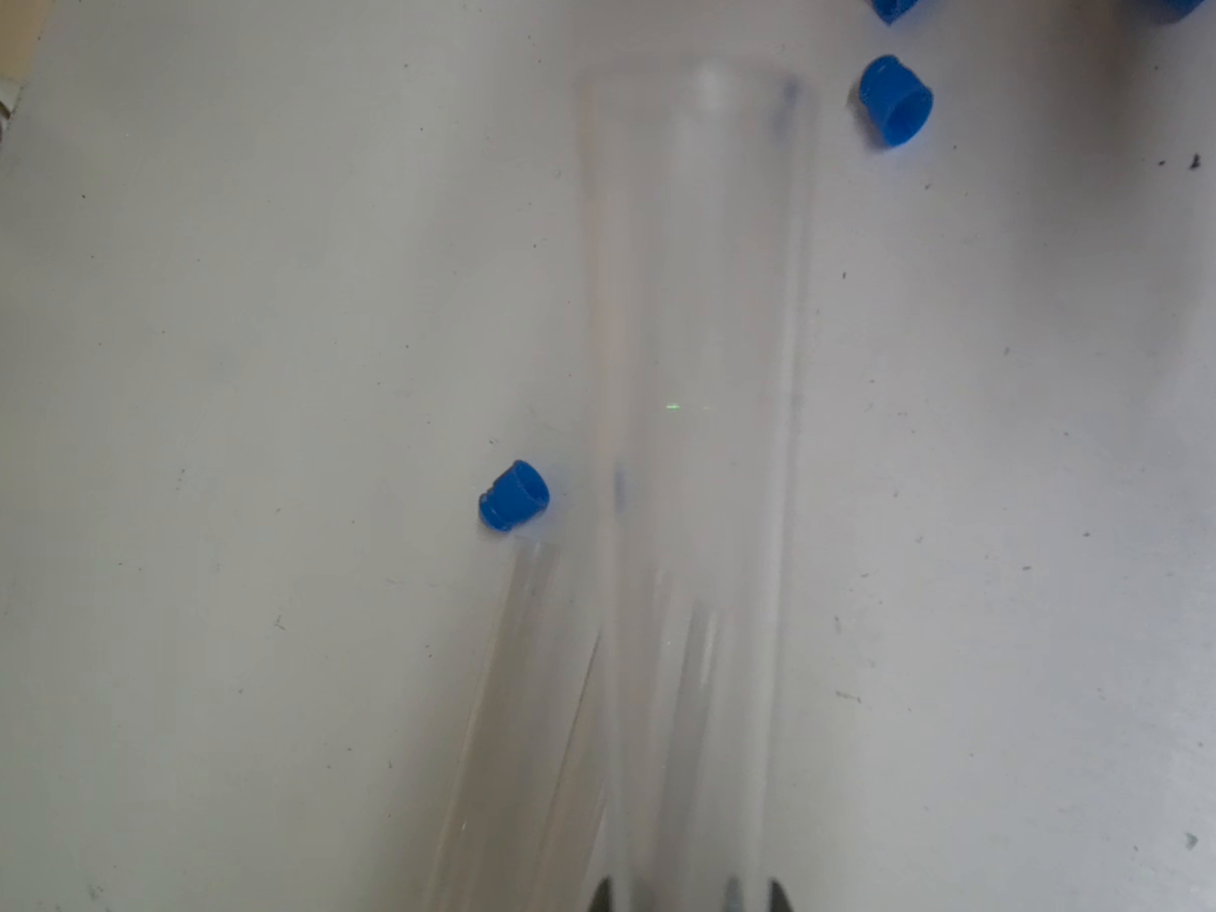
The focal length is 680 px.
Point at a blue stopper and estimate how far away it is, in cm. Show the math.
Pixel: (512, 496)
Edge pixels: (486, 526), (542, 476)
Size in the image = √((542 - 486)² + (526 - 476)²) = 75 px
Physical size ≈ 2.3 cm
Distance = focal length × physical size / size in the image = 680 × 2.3 / 75 = 20.9 cm
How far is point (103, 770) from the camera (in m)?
0.272
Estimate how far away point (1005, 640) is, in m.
0.173
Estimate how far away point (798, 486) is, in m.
0.197
